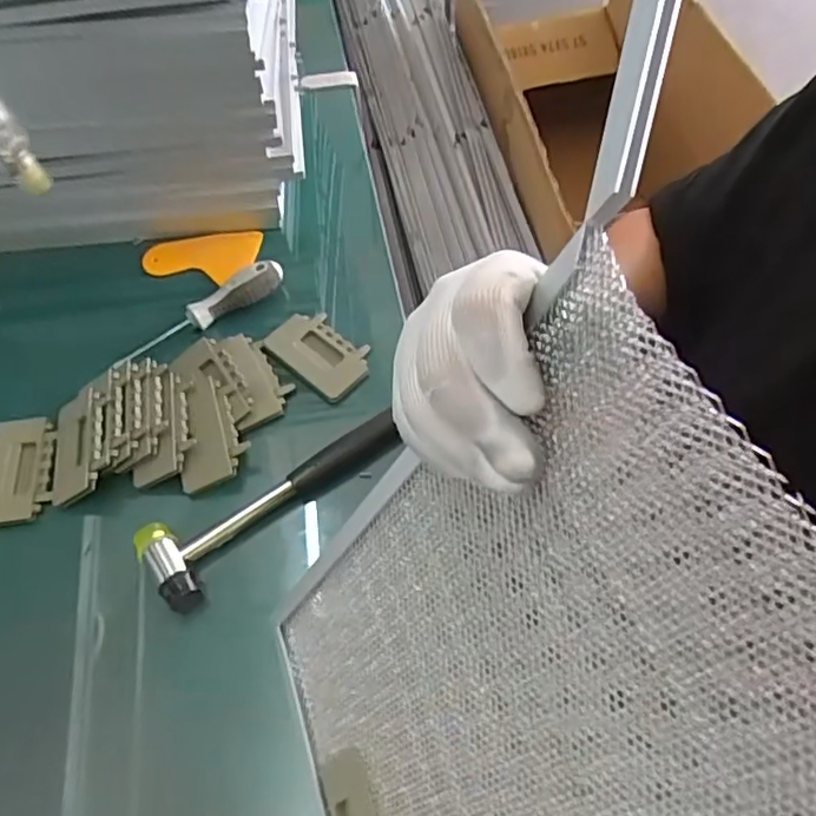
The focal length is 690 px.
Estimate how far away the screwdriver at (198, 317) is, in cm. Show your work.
Opposite edges: (113, 367), (281, 266)
True size across the view ≈ 16.4 cm
Size in the image = √((281 - 113)² + (367 - 266)²) = 196 px
Distance from the camera = focal length · true size / size in the image = 690 · 16.4 / 196 = 57.7 cm
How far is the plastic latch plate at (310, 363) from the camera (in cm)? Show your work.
Opposite edges: (283, 322), (359, 383)
True size across the view ≈ 8.1 cm
Size in the image = √((359 - 283)² + (383 - 322)²) = 97 px
Distance from the camera = focal length · true size / size in the image = 690 · 8.1 / 97 = 57.6 cm
